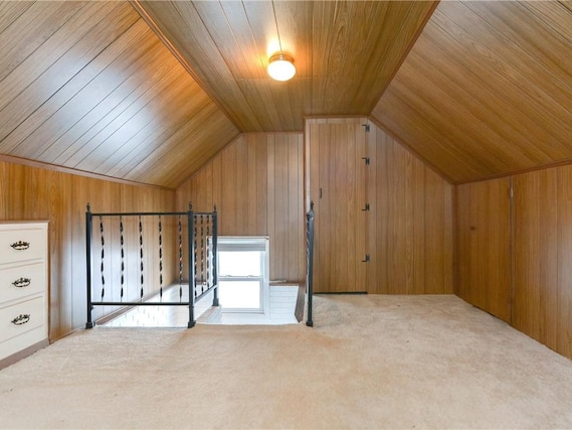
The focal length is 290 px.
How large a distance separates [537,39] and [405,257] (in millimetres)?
2395

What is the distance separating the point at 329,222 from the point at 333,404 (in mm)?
2151

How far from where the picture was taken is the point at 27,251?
6.21ft

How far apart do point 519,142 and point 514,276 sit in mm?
1083

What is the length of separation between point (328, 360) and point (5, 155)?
7.55 feet

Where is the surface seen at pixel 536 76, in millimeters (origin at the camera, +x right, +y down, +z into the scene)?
(1272, -705, 1446)

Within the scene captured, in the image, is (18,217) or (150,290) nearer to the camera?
(18,217)

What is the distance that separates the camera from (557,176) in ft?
6.08

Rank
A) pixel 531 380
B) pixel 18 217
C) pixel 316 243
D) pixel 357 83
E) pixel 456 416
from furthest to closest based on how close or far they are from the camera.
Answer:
1. pixel 316 243
2. pixel 357 83
3. pixel 18 217
4. pixel 531 380
5. pixel 456 416

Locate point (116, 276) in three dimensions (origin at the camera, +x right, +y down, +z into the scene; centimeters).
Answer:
(-162, 59, 288)

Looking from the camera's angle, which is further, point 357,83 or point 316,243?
point 316,243

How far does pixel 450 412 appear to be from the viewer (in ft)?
4.35

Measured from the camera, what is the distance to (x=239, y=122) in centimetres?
360

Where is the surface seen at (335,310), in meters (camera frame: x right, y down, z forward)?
(0.47, 0.90, 2.76)

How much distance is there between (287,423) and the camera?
128 cm

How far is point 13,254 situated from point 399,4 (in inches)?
104

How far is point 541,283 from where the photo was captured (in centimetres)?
201

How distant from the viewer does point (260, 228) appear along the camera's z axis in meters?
4.03

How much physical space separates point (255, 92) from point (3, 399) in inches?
104

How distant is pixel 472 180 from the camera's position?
2.89 meters

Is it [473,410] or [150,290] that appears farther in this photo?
[150,290]

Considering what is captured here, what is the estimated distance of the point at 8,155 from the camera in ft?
6.03

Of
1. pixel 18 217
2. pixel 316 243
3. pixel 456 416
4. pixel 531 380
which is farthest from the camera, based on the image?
pixel 316 243
